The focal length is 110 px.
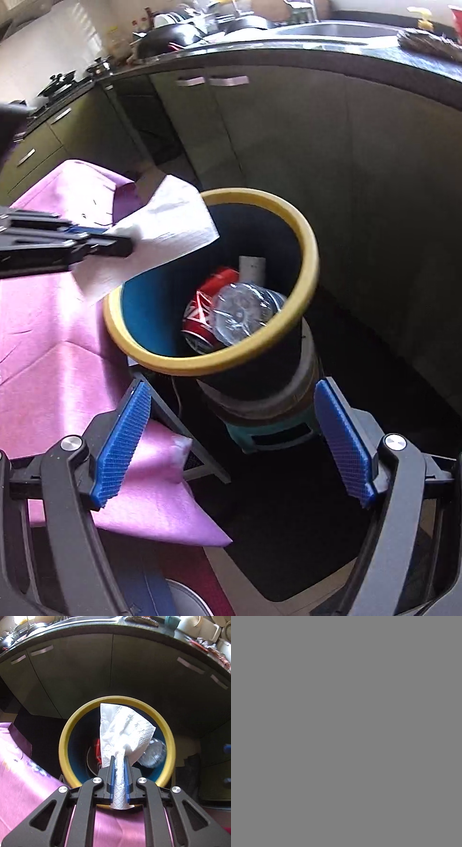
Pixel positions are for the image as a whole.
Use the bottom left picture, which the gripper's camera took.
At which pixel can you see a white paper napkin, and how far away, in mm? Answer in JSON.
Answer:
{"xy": [125, 729], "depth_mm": 131}

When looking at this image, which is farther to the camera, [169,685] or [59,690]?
[59,690]

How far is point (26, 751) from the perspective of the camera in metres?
0.373

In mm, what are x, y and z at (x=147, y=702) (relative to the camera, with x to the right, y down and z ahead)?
(168, -153, 549)

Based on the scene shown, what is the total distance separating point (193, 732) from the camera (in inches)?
29.37

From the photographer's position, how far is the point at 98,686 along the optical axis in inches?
19.27

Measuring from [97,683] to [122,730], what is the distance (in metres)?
0.421

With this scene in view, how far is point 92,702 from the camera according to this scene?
232 mm

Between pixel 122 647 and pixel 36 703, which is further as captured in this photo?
pixel 36 703

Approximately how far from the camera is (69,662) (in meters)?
0.364

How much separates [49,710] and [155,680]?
2.541 feet

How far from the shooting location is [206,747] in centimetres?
68.4

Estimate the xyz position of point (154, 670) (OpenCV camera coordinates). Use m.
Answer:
(0.149, -0.239, 0.363)

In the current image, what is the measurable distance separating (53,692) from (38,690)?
122 millimetres

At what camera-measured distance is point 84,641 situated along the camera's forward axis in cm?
27.5

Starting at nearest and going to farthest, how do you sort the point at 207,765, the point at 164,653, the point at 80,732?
the point at 80,732 < the point at 164,653 < the point at 207,765

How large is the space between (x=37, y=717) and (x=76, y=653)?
2.741ft

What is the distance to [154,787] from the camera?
0.068 m
